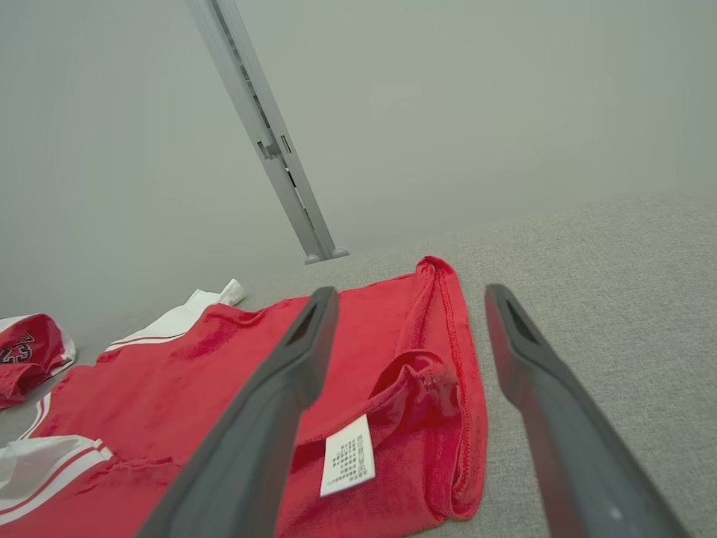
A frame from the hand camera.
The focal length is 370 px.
Camera-to-garment @ (167, 373) range? Measure in cm.
=> 36.2 cm
The garment @ (167, 373) and the spot at pixel (72, 86): distance? Measure in cm.
=> 73.1 cm
How far is the spot at pixel (657, 181) from me, looking through this camera? Measure in cm.
=> 69.9 cm
Next, the distance between the spot at pixel (494, 112) and the spot at pixel (434, 245). Measure in cm.
=> 39.8 cm
Tell me the distance between the camera and the spot at pixel (314, 382). Measure in cm.
=> 9.0 cm
